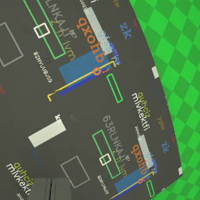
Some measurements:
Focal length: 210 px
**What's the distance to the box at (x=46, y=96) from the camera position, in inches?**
4.5 in

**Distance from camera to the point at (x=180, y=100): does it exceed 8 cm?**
yep

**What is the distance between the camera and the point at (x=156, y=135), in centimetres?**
14.8 cm

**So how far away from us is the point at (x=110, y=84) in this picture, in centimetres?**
12.7 cm

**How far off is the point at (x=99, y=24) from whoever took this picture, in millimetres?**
118 mm

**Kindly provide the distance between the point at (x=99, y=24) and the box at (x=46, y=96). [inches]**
2.0 in

